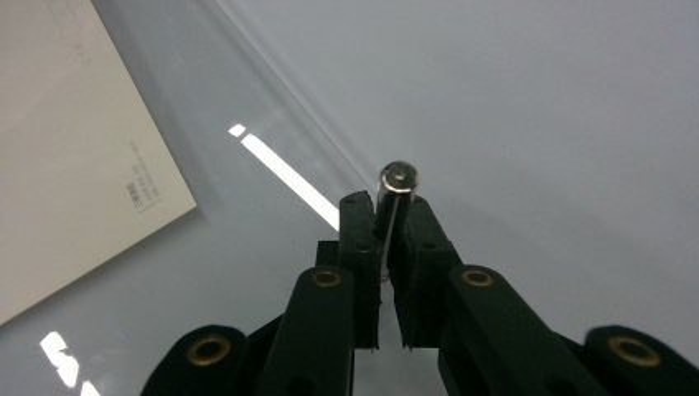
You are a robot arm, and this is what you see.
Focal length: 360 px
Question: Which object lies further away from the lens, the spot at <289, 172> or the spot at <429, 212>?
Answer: The spot at <289, 172> is the farther one.

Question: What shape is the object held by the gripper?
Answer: A thin cylinder

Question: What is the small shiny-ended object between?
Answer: The two black gripper fingers

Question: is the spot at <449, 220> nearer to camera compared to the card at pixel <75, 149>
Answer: yes

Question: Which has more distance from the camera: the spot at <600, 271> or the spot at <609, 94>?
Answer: My answer is the spot at <609, 94>.

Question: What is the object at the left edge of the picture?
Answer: It is a flat, cream-coloured piece that looks like paper or card, with small faint printing near its corner.

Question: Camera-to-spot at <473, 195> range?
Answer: Maybe 12.9 centimetres.

